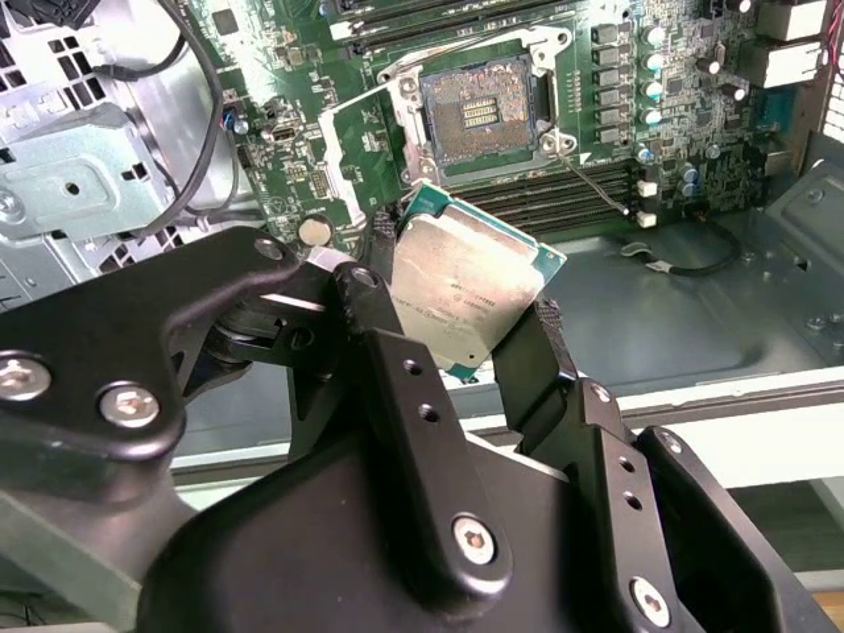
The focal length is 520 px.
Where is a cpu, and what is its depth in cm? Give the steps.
Pixel: (468, 282)
Edges: (394, 250), (517, 319)
Size in pixels = sqrt((517 - 394)^2 + (319 - 250)^2) = 141 px
True size ≈ 4.1 cm
Depth = focal length * true size / size in pixels = 520 * 4.1 / 141 = 15.1 cm
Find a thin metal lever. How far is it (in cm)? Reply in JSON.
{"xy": [598, 189], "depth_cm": 30.9}
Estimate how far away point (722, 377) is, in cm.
22.3
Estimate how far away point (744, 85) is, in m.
0.274
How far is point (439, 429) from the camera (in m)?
0.078
